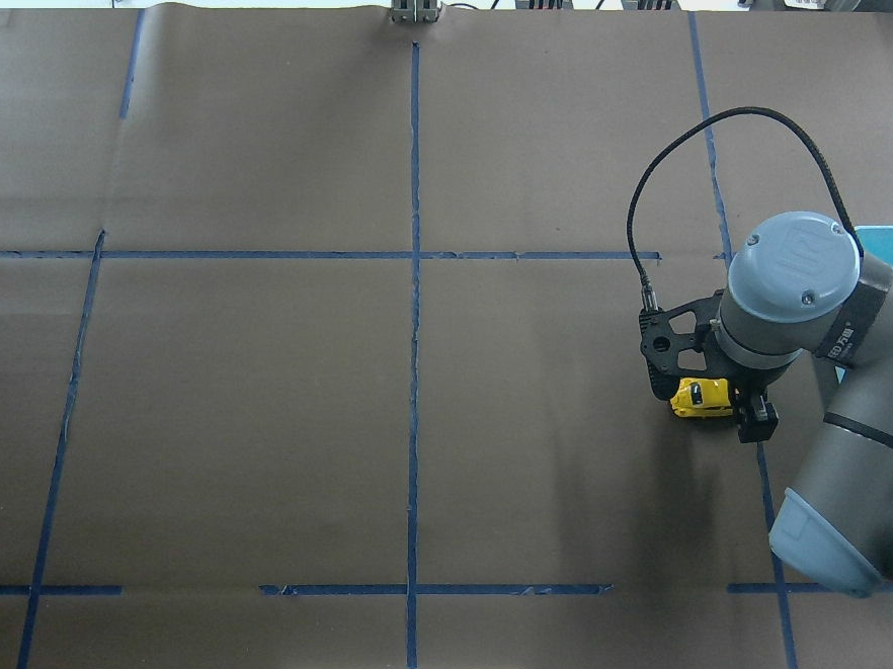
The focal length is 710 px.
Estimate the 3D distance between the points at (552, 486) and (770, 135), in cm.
58.1
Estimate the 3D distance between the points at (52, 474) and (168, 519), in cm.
14.6
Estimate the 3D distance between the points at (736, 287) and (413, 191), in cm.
50.8
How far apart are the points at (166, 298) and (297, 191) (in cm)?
21.6
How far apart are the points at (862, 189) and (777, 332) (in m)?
0.561
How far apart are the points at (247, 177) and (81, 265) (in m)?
0.236
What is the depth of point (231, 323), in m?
0.863
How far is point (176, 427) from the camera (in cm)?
81.8
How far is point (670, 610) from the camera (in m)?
0.753
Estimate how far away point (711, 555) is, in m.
0.771
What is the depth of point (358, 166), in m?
0.943
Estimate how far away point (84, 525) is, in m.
0.777
